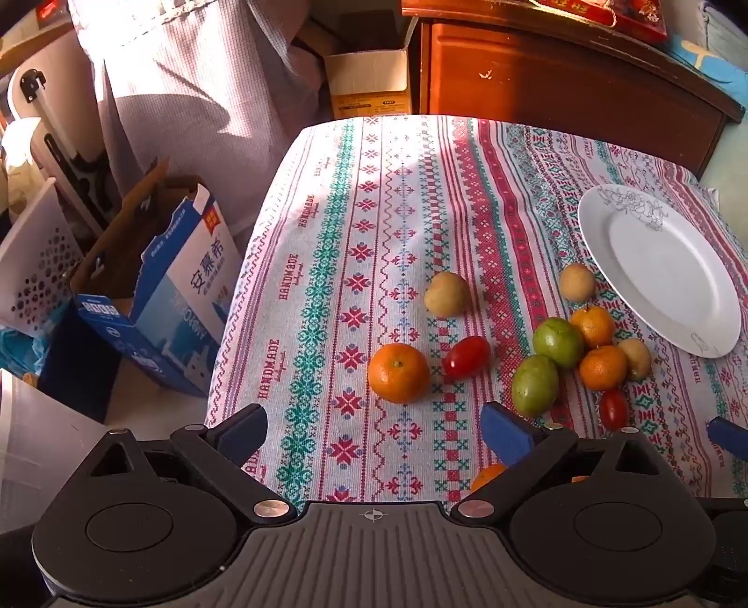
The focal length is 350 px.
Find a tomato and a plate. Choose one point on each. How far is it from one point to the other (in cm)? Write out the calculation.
Tomato: pixel (468, 355), depth ≈ 19.2 cm
Plate: pixel (650, 254), depth ≈ 24.8 cm
Offset in the image plane ≈ 22.1 cm
Depth offset = 24.8 - 19.2 = 5.6 cm
Straight-line distance = sqrt(offset in the image plane^2 + depth offset^2) = sqrt(22.1^2 + 5.6^2) = 22.8 cm
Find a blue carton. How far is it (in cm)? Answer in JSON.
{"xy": [154, 284], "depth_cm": 36.8}
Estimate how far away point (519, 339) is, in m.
0.214
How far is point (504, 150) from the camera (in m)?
0.330
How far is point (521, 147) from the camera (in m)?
0.338
